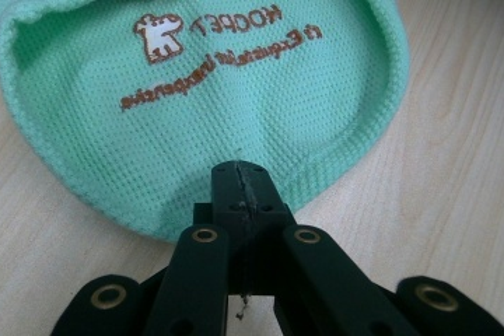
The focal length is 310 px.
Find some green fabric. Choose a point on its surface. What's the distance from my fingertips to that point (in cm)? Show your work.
Where the fingertips would meet: pixel (235, 188), depth ~ 11.4 cm
Green fabric: pixel (291, 111), depth ~ 12.6 cm
Ahead = object depth - fingertip depth = 12.6 - 11.4 = 1.2 cm
Right of the fingertips ~ 2.4 cm
Down from the fingertips ~ -3.1 cm
Straight-line distance = sqrt(ahead**2 + right**2 + down**2) = sqrt(1.2**2 + 2.4**2 + (-3.1)**2) = 4.1 cm
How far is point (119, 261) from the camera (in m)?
0.105
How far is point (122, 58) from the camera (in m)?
0.104
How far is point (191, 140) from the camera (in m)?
0.099
